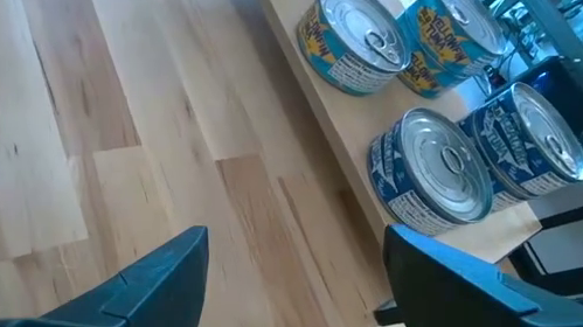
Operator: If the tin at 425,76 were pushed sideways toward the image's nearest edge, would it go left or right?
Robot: Right
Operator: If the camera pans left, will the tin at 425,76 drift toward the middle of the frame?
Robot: No
